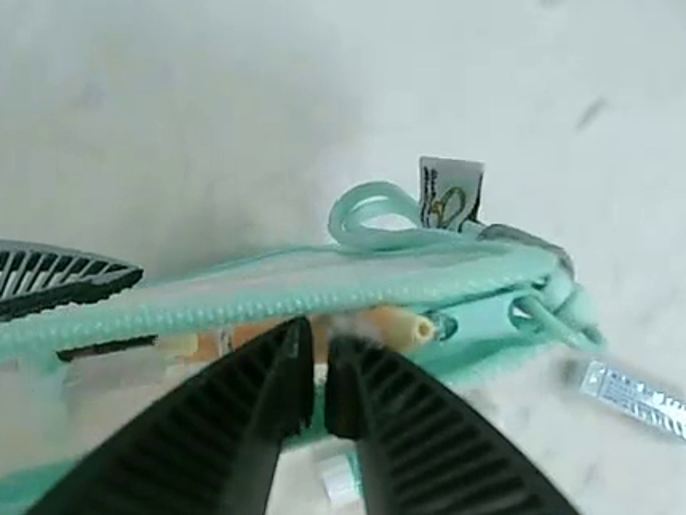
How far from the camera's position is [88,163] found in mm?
324

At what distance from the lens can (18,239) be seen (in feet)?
1.041

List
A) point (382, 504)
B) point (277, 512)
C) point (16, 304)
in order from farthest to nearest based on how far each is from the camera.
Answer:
point (277, 512) > point (16, 304) > point (382, 504)

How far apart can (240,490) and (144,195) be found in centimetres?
24.4

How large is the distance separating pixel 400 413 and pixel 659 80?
312 millimetres

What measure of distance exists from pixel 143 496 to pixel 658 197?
322mm

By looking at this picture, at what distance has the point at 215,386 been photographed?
4.48 inches

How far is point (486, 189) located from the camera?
34.3 centimetres

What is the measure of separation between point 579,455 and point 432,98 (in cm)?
18.0

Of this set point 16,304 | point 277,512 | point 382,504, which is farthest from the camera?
point 277,512

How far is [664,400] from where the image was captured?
1.104ft

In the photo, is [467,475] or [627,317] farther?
[627,317]

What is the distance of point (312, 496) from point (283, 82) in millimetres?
188

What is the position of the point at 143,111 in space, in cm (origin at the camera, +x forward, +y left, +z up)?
(33.0, 9.2, 6.7)

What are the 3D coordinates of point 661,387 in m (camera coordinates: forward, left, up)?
(0.341, -0.149, -0.061)

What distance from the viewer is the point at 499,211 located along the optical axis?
1.122 ft

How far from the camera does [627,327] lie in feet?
1.123

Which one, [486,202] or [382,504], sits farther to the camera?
[486,202]

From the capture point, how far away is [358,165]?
33.8 centimetres

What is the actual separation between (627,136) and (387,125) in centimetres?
12.0

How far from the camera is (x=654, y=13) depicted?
1.194ft

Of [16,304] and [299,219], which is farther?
[299,219]

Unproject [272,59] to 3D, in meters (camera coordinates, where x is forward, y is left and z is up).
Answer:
(0.340, 0.034, 0.094)
